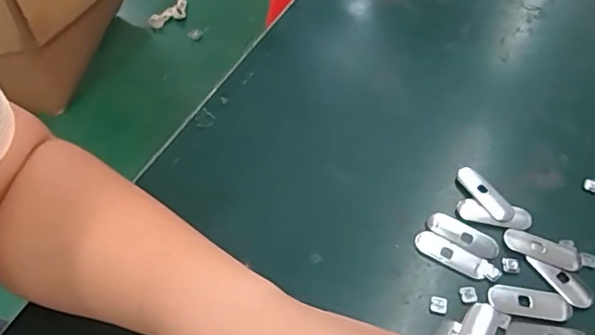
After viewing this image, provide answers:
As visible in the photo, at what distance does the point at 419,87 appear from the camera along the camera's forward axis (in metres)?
0.449

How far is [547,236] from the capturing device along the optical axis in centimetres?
35.8

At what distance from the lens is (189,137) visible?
41.5 cm

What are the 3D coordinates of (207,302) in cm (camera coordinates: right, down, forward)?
(-4.0, 6.0, 24.1)

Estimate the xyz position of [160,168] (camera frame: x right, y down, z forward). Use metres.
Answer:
(-0.098, 0.001, 0.392)

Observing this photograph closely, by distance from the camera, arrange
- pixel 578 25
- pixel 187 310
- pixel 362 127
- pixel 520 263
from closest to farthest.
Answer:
pixel 187 310 < pixel 520 263 < pixel 362 127 < pixel 578 25

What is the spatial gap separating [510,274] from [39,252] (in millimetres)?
281

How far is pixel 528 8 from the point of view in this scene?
1.692 feet

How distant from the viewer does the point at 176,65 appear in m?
1.426

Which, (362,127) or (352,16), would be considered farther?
(352,16)

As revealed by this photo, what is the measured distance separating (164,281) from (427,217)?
0.624 ft

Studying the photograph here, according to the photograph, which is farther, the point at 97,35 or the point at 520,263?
the point at 97,35

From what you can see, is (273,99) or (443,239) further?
(273,99)

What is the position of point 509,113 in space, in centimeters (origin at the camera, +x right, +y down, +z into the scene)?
(17.4, -4.4, 43.3)

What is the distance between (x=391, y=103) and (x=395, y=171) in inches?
2.75

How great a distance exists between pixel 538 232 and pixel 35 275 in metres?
0.313

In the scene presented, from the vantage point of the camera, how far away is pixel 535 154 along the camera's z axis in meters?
0.410

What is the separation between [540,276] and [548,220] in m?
0.046

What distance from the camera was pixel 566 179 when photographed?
391 mm

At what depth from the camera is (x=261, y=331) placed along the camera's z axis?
227 millimetres

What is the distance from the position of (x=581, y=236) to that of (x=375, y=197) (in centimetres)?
14.2

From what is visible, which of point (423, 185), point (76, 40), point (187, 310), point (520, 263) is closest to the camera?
point (187, 310)

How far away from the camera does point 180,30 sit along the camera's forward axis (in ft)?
4.977
